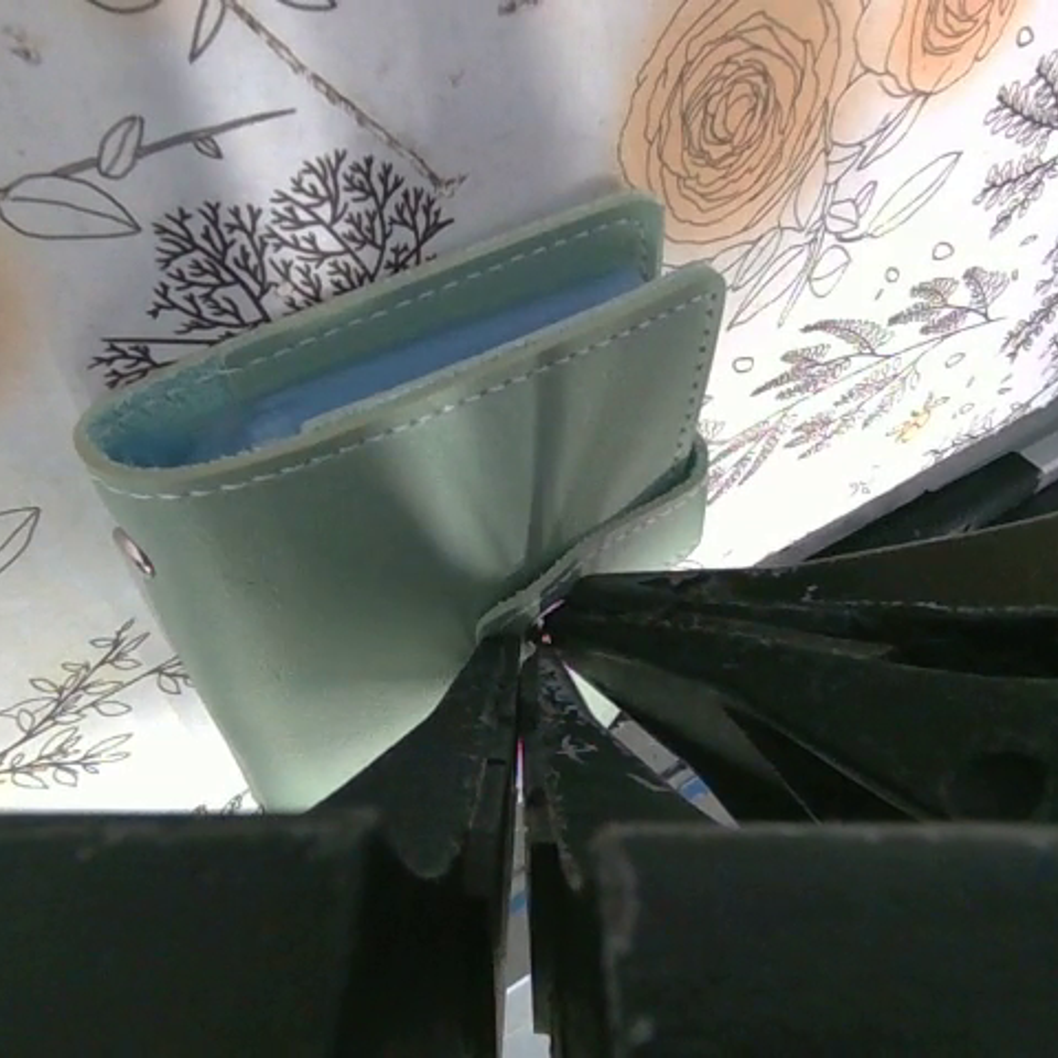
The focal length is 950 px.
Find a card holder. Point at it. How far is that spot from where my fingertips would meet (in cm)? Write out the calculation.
Where the fingertips would meet: pixel (515, 658), depth: about 14.9 cm
Card holder: pixel (424, 452), depth: about 10.6 cm
Forward = object depth - fingertip depth = 10.6 - 14.9 = -4.3 cm
Right of the fingertips: about -0.9 cm
Down from the fingertips: about -2.8 cm
Total distance = sqrt(forward^2 + right^2 + down^2) = sqrt((-4.3)^2 + (-0.9)^2 + (-2.8)^2) = 5.2 cm
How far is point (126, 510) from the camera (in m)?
0.096
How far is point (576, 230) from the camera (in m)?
0.115
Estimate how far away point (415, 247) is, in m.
0.110
